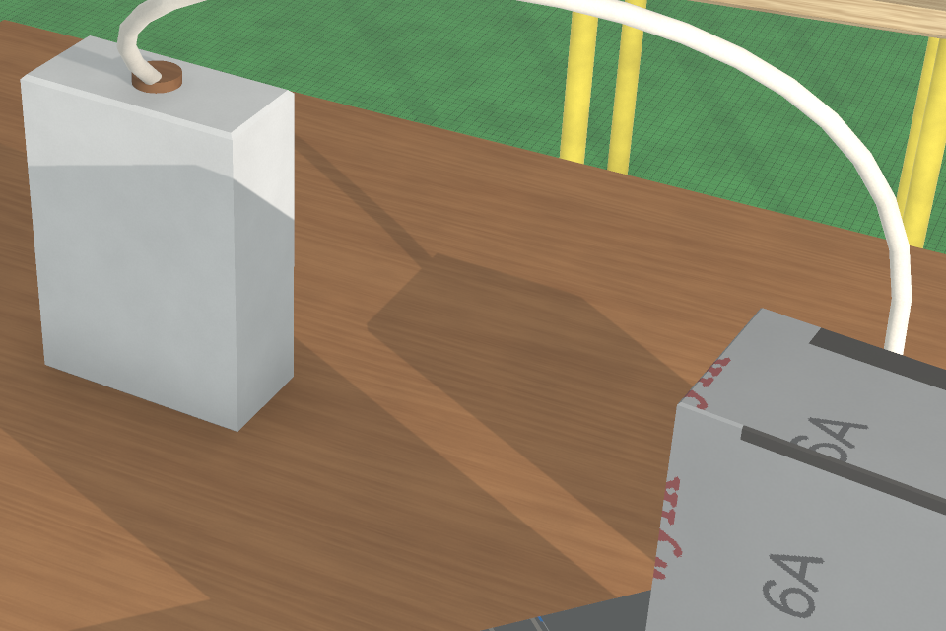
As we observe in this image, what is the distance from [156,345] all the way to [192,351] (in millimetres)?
20

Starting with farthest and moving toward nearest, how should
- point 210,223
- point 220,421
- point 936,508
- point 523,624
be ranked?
1. point 220,421
2. point 210,223
3. point 523,624
4. point 936,508

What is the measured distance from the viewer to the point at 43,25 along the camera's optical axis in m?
2.817

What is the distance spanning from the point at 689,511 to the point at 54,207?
403mm

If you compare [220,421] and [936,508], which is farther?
[220,421]

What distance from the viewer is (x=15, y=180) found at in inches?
40.88

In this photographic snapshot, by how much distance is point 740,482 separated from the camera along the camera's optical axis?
1.716 ft

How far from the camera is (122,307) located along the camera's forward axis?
0.849 metres

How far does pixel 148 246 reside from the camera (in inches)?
32.44

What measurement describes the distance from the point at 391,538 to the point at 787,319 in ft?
0.949

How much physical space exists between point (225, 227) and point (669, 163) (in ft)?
5.928

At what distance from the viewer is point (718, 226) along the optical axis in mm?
1038

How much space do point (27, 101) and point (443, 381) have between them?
234mm

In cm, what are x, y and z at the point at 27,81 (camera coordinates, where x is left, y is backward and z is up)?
(19.1, -80.8, 10.0)

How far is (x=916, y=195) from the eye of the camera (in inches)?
78.84

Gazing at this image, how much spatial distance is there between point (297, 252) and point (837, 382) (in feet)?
1.640

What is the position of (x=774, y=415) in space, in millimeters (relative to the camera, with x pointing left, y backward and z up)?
(-83, -519, -28)

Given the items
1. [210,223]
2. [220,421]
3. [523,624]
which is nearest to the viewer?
[523,624]

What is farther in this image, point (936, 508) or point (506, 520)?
point (506, 520)

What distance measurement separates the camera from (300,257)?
98.7 cm

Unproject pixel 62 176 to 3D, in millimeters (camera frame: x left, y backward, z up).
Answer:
(180, -826, 61)

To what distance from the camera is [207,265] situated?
32.04 inches
